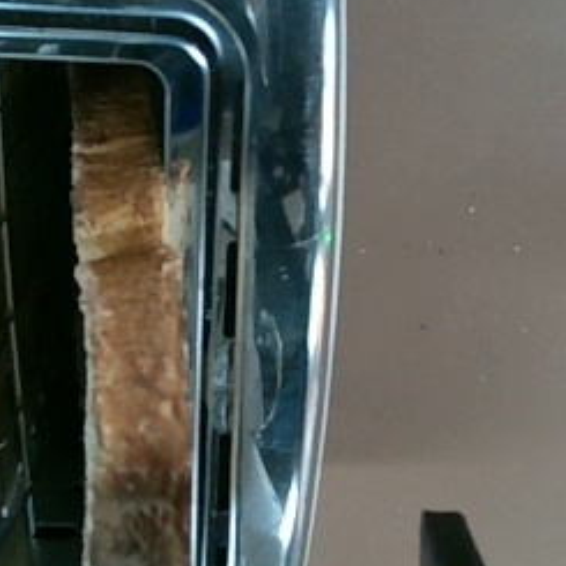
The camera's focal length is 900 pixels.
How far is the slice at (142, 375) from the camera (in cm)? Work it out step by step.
True size ≈ 1.5 cm
Edges: (90, 377), (189, 374)
Apparent size = √((189 - 90)² + (377 - 374)²) = 99 px
Depth = focal length × true size / apparent size = 900 × 1.5 / 99 = 13.6 cm
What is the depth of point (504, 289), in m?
0.38
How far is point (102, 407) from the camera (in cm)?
13.7
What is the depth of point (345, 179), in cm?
35.3
